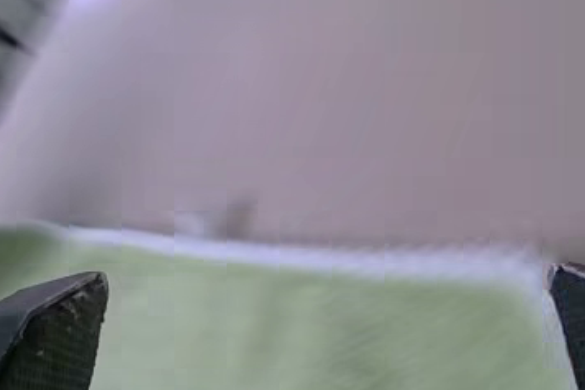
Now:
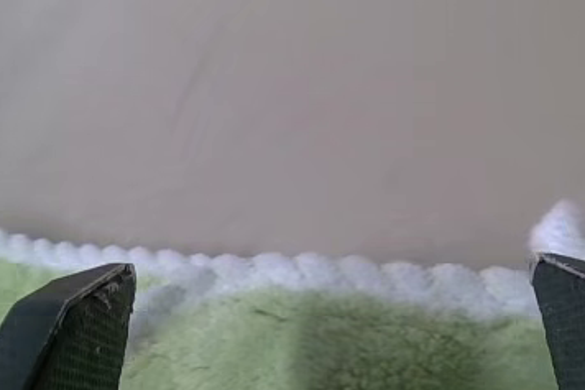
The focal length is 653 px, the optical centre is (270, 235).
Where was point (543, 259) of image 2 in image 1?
on the gripper
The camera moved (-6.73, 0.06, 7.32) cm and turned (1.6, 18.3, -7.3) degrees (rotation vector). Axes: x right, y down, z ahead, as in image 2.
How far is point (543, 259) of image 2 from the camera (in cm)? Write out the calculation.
Same point in image 1: it moves with the camera, so can't triangulate
Depth ≈ 9.4 cm
